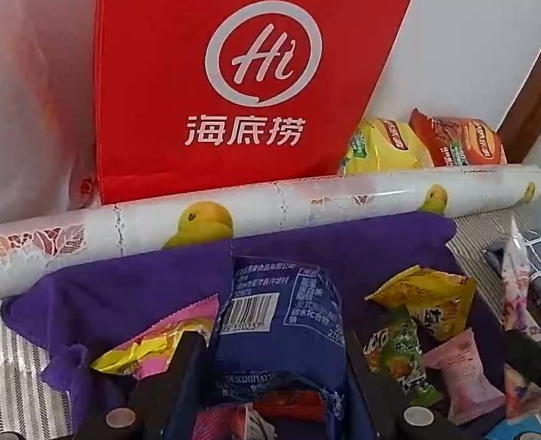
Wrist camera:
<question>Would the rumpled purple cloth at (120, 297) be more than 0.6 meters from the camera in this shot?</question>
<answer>No</answer>
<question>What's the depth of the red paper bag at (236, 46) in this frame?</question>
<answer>Approximately 0.242 meters</answer>
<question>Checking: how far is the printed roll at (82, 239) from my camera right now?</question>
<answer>Approximately 0.234 meters</answer>
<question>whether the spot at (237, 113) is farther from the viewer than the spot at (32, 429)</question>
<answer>Yes</answer>
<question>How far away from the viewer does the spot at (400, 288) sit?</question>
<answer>Approximately 0.309 meters</answer>
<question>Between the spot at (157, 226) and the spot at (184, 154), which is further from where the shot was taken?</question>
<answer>The spot at (184, 154)</answer>
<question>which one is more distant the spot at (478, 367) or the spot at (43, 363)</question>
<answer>The spot at (478, 367)</answer>
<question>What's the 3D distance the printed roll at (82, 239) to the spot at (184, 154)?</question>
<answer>Approximately 0.104 meters</answer>
